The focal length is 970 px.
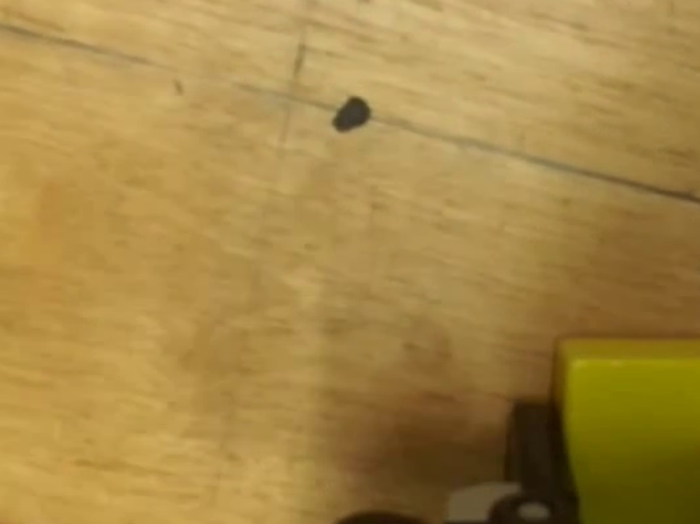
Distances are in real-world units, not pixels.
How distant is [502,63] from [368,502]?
0.080m

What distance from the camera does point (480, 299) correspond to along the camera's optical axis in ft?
0.535

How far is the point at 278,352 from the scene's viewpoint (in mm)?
170

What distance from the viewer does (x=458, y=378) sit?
16.6 cm

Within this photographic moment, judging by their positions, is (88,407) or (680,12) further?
(88,407)

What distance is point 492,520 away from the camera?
0.123 meters

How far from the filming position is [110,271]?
17.1 centimetres

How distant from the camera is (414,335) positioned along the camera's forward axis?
0.544 feet

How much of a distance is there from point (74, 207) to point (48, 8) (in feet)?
0.104

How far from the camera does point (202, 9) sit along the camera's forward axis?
161mm

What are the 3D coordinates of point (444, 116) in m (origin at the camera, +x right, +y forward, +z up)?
(0.016, 0.159, 0.024)

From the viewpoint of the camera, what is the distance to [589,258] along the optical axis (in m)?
0.159

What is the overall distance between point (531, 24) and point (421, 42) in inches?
0.70

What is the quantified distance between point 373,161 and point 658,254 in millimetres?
50

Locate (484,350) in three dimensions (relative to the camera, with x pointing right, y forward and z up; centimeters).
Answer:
(2.3, 16.5, -1.5)

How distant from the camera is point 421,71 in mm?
158

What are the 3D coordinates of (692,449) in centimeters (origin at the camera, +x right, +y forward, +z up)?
(5.5, 14.8, -3.0)

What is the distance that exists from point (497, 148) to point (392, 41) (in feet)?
0.078

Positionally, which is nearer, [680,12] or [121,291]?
[680,12]

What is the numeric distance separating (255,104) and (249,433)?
5.7 cm
